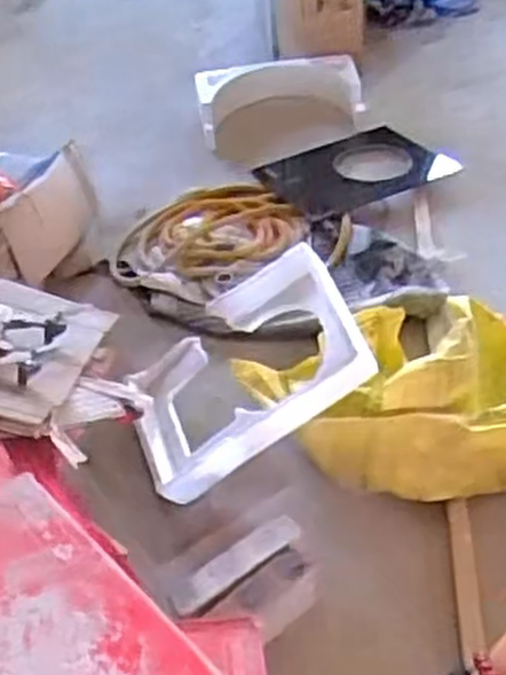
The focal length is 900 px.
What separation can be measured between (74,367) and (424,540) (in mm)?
678

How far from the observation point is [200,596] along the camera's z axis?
4.579ft

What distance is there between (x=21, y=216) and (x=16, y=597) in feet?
4.347

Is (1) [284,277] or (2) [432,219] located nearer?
(1) [284,277]

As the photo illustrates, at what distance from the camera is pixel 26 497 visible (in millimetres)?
678

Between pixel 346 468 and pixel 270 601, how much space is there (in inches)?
11.74

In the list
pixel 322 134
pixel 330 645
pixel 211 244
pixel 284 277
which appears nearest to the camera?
pixel 330 645

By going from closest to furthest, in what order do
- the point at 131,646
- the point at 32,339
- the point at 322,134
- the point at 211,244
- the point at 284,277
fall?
1. the point at 131,646
2. the point at 32,339
3. the point at 284,277
4. the point at 211,244
5. the point at 322,134

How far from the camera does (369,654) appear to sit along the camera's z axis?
1556mm

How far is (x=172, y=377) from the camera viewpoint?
5.909 ft

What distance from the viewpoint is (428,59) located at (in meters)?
2.747

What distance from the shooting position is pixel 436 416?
61.64 inches

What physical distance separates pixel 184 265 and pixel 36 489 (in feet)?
4.664

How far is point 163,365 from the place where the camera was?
178.2cm

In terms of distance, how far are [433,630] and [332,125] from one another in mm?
1437

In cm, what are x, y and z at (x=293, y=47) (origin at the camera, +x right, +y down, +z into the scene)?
(12.6, -89.6, 274.8)

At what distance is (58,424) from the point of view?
3.863 ft

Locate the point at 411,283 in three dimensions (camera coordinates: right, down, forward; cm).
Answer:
(34.8, -12.0, 201.7)

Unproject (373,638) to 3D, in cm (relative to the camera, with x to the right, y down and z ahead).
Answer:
(20.0, 50.4, 156.1)

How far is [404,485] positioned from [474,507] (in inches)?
4.90

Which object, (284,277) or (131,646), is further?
(284,277)

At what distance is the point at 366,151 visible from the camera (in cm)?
244.1
